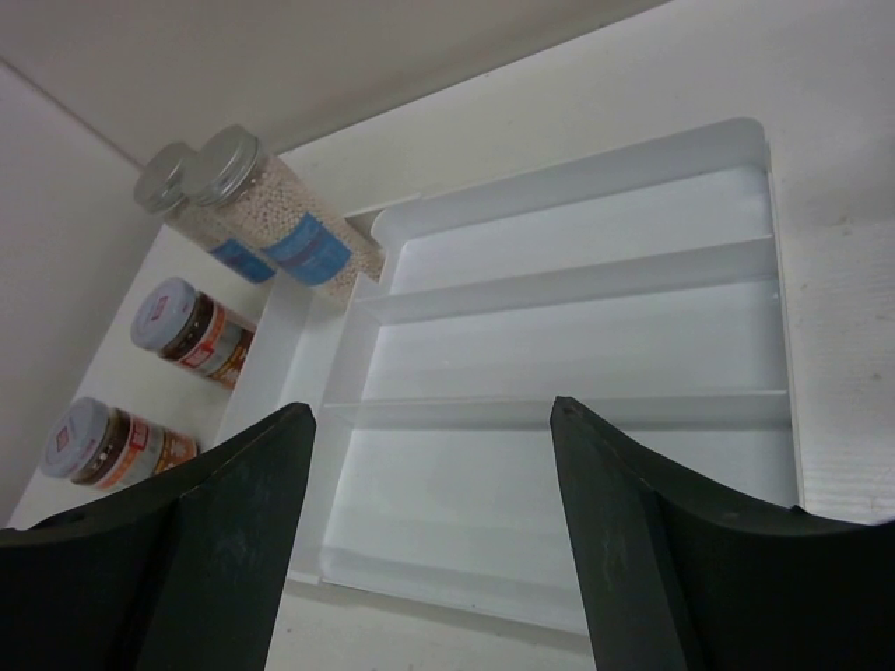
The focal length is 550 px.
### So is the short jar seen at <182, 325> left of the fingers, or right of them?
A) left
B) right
A

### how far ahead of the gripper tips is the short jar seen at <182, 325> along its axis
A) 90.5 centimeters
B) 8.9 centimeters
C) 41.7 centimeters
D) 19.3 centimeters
D

